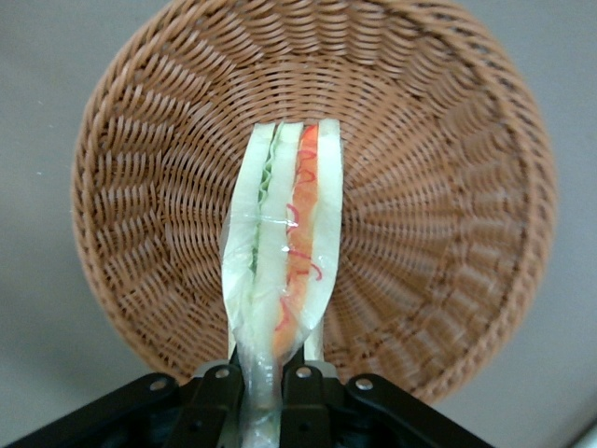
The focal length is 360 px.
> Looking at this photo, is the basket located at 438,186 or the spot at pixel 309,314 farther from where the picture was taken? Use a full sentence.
Seen from the camera, of the basket located at 438,186 and the spot at pixel 309,314 the further one is the basket located at 438,186.
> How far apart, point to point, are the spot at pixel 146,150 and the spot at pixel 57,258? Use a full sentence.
The spot at pixel 57,258 lies at a distance from the spot at pixel 146,150 of about 0.13 metres.
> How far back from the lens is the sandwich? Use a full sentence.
The z-distance from the camera to the sandwich is 0.15 metres.
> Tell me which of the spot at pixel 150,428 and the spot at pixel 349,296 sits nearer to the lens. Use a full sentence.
Of the spot at pixel 150,428 and the spot at pixel 349,296, nearest the camera position is the spot at pixel 150,428.
